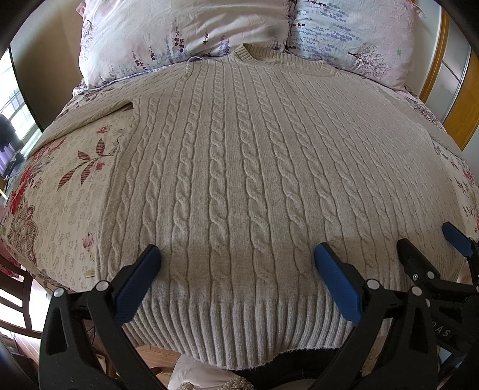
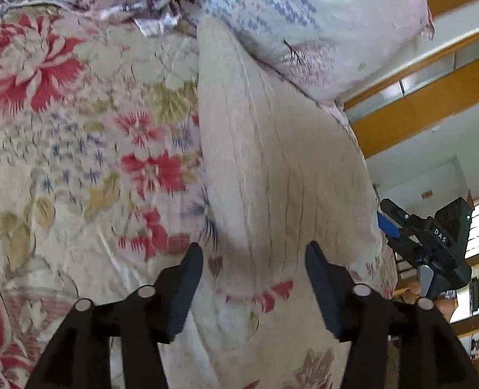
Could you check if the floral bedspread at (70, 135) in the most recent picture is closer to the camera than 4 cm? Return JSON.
{"estimate": false}
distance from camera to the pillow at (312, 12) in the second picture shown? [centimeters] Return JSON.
{"estimate_cm": 22.1}
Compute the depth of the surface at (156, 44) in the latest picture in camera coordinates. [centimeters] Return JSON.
{"estimate_cm": 17.5}
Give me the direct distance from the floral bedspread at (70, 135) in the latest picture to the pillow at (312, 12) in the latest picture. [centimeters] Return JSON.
{"estimate_cm": 30.7}
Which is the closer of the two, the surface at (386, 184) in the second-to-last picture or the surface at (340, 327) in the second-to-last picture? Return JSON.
{"estimate": "surface at (340, 327) in the second-to-last picture"}
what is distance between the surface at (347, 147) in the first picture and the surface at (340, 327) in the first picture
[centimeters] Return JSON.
{"estimate_cm": 15.7}
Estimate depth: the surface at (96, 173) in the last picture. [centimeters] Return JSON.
{"estimate_cm": 10.6}
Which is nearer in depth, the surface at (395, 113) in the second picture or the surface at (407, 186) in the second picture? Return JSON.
{"estimate": "surface at (395, 113) in the second picture"}
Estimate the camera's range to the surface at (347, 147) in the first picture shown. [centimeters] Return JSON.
{"estimate_cm": 15.6}
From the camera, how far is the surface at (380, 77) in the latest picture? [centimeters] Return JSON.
{"estimate_cm": 57.4}
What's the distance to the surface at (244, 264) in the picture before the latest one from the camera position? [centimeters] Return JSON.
{"estimate_cm": 10.2}
